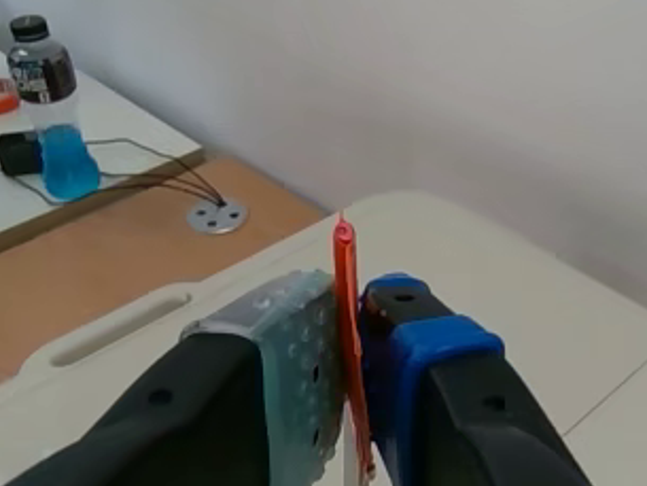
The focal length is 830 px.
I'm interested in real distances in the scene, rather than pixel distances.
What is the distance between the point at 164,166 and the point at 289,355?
3.555 feet

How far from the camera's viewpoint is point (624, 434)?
0.469m

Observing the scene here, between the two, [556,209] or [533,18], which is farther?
[556,209]

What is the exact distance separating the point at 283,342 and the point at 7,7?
1.624 meters

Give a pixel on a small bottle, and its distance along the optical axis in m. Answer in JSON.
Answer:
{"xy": [49, 132], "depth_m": 1.100}

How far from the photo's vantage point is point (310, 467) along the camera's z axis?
0.120 metres

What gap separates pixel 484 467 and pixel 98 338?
535 mm

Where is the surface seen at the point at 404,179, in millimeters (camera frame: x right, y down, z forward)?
(91, -70, 923)

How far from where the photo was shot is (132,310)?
1.983ft

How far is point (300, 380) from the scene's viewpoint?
0.114 m

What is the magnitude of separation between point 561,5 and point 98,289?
594 mm

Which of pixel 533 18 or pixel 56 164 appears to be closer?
pixel 533 18

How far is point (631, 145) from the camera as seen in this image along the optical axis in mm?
667

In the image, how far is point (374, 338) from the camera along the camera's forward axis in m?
0.117

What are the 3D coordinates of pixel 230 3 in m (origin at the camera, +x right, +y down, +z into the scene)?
(-0.108, -0.285, 1.026)

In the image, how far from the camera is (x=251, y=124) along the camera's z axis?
3.669 feet

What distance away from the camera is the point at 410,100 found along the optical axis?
85.6 cm

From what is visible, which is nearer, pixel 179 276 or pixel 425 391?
pixel 425 391
